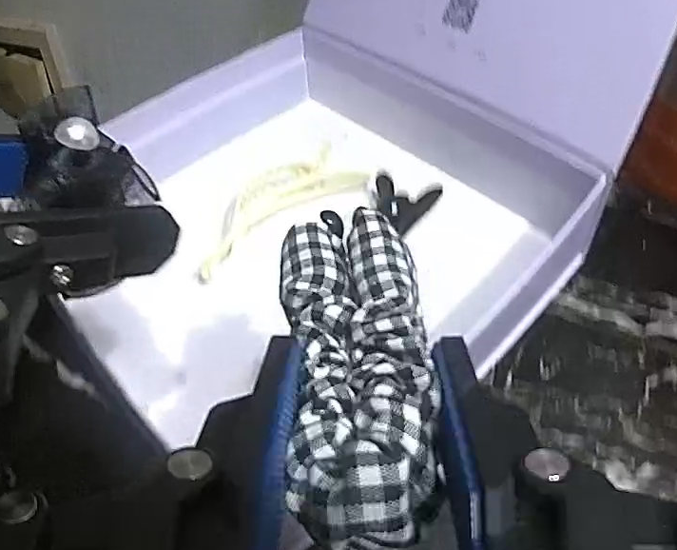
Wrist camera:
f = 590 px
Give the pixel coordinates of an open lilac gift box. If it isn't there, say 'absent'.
(546,265)
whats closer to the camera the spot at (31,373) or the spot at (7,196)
the spot at (7,196)
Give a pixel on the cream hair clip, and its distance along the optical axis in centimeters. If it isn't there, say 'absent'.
(275,199), 33 cm
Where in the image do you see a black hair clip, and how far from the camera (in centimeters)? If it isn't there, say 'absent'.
(406,207), 30 cm
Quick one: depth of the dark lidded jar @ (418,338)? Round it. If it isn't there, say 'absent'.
absent
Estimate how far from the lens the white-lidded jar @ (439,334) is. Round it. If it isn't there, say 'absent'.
absent
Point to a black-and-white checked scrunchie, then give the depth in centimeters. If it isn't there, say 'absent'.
(356,380), 11 cm
